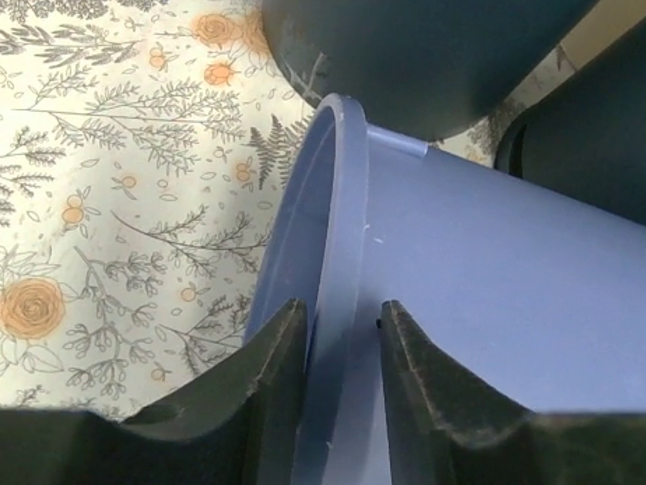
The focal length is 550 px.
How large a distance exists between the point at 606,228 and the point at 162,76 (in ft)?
1.08

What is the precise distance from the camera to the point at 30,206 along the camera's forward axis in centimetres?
37.0

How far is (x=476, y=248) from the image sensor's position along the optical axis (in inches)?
6.44

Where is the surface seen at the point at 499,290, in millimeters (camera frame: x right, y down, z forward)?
(53, 14, 158)

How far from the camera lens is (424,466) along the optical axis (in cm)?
6.2

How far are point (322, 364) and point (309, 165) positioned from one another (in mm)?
139

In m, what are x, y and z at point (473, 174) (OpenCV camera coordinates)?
(0.054, -0.025, 0.194)

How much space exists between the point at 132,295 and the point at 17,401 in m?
0.09

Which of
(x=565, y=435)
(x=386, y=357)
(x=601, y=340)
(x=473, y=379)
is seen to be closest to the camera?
(x=565, y=435)

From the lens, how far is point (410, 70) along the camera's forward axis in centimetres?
33.4

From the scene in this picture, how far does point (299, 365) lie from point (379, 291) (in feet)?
0.11

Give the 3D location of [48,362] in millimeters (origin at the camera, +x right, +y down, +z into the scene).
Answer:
(-171, 75, 346)

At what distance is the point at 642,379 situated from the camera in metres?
0.16

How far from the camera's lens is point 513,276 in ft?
0.53

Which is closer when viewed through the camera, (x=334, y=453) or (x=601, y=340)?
(x=334, y=453)

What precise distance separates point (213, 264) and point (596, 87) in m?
0.27

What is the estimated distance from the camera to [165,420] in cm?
7.3

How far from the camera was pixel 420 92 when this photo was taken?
0.36m

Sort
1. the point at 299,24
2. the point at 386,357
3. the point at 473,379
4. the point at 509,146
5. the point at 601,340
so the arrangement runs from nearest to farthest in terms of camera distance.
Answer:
1. the point at 473,379
2. the point at 386,357
3. the point at 601,340
4. the point at 299,24
5. the point at 509,146

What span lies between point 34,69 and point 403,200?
34.2 centimetres

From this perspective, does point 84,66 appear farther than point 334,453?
Yes

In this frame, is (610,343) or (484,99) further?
(484,99)

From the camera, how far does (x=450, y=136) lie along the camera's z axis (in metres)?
0.43
